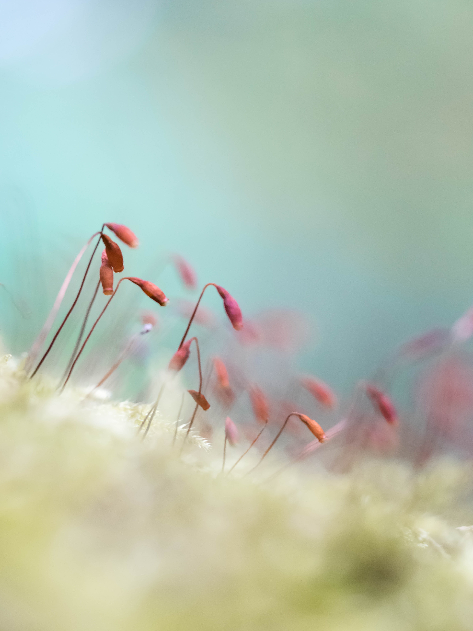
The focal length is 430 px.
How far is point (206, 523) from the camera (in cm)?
1.7
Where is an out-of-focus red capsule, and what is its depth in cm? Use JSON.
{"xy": [231, 308], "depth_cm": 3.3}
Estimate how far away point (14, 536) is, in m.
0.01
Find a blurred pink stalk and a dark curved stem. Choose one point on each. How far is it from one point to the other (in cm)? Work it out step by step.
Blurred pink stalk: at (55, 309), depth ≈ 3.5 cm
Dark curved stem: at (71, 308), depth ≈ 2.9 cm
Offset across the image ≈ 0.4 cm
Depth offset = 3.5 - 2.9 = 0.6 cm
Straight-line distance = sqrt(offset across the image^2 + depth offset^2) = sqrt(0.4^2 + 0.6^2) = 0.7 cm
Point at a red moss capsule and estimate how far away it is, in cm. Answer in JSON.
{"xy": [106, 275], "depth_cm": 3.0}
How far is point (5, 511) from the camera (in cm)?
1.5
